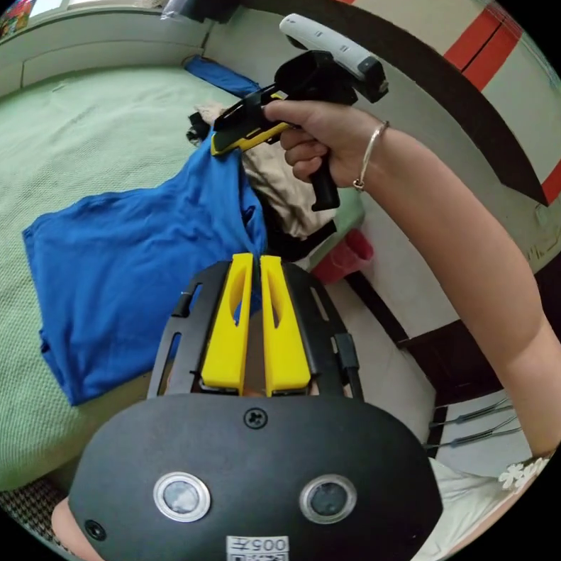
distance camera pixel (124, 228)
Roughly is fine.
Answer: around 26 cm
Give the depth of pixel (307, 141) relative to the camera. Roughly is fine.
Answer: around 18 cm
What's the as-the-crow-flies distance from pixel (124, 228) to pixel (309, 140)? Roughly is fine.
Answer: around 32 cm
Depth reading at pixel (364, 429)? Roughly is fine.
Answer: around 5 cm
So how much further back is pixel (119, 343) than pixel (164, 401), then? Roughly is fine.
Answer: around 16 cm
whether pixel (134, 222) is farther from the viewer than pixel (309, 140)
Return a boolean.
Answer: true
